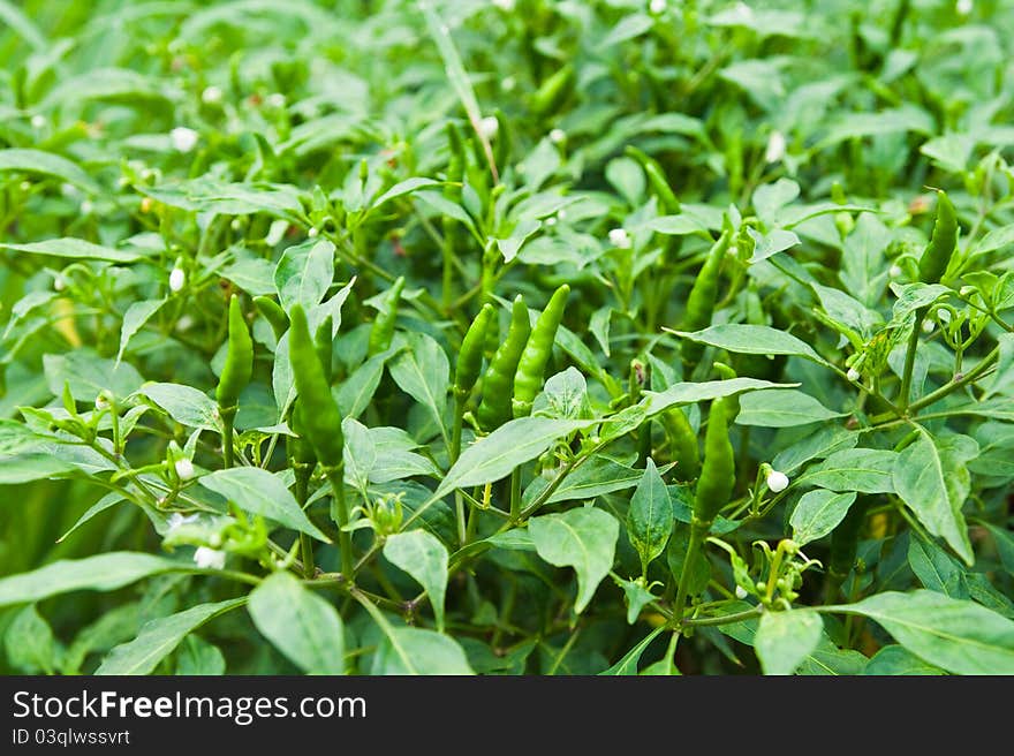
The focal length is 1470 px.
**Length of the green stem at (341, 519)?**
0.031 m.

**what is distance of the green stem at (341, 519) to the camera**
0.392 m.

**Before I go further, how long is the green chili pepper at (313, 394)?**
0.043 m.

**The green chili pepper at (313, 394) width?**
0.008 m.

